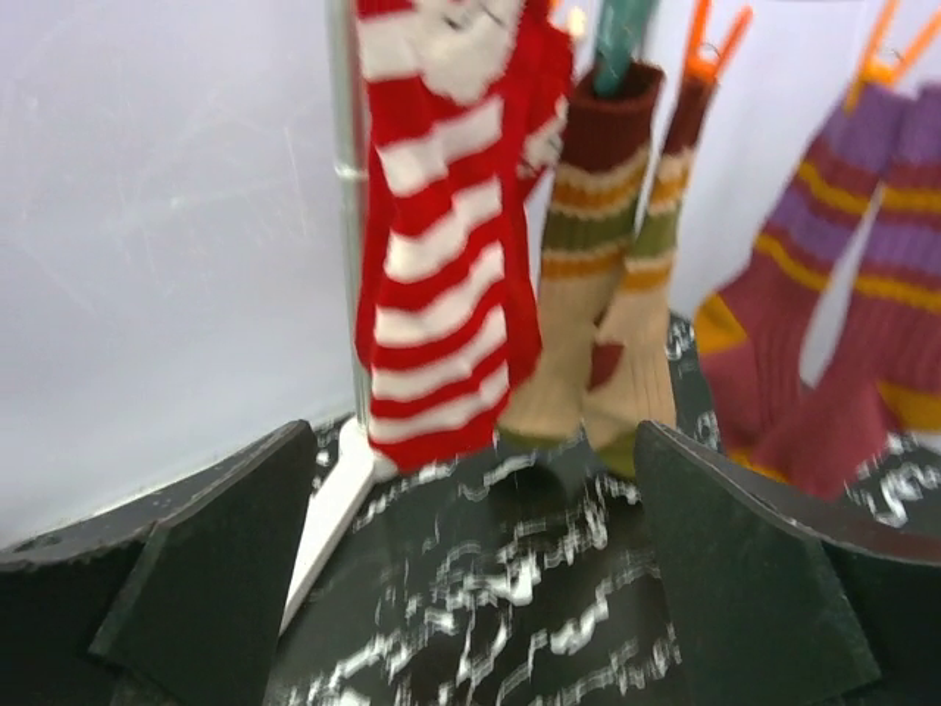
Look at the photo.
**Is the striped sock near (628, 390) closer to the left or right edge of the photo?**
right

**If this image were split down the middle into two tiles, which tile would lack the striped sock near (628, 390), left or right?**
left

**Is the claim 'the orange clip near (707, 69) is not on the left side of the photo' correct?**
yes

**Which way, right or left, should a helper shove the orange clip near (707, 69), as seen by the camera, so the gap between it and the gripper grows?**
right

